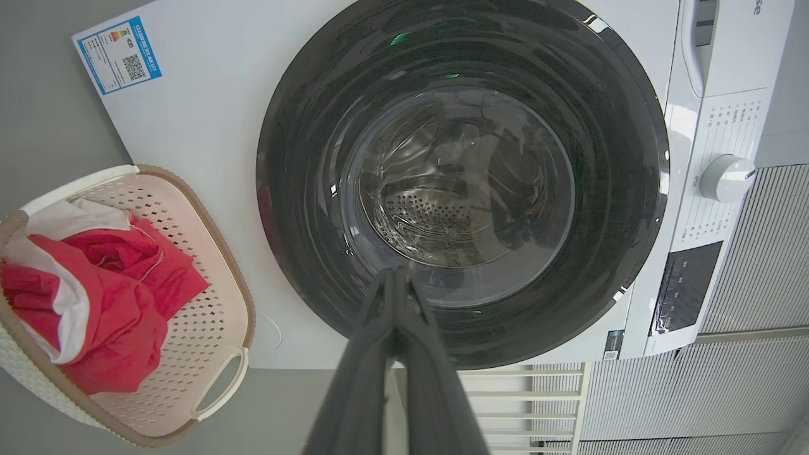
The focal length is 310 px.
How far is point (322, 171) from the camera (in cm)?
36.7
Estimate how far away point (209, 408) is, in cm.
35.2
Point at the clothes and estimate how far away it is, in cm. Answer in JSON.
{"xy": [114, 303], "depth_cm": 26.2}
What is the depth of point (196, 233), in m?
0.400
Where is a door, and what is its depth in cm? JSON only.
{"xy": [303, 163], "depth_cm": 35.2}
